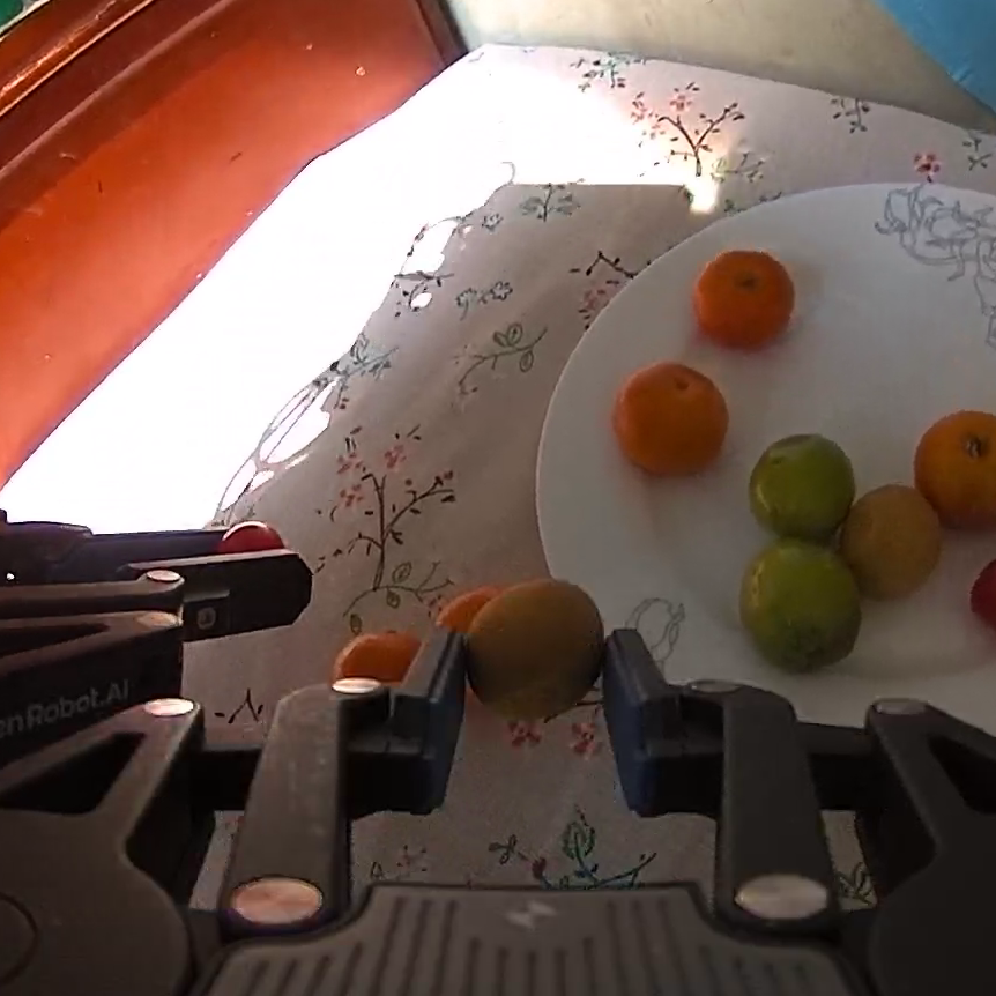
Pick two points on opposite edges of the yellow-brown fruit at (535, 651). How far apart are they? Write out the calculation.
True size ≈ 2.3 cm
Opposite edges: (504, 585), (564, 712)
Size in pixels = √((564 − 504)² + (712 − 585)²) = 140 px
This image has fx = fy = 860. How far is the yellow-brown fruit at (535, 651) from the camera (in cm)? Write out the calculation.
Distance = focal length × true size / size in pixels = 860 × 2.3 / 140 = 14.1 cm
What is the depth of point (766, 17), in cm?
32.6
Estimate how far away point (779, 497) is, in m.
0.21
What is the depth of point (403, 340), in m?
0.34
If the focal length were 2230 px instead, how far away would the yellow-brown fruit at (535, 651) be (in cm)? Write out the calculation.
Distance = focal length × true size / size in pixels = 2230 × 2.3 / 140 = 36.6 cm
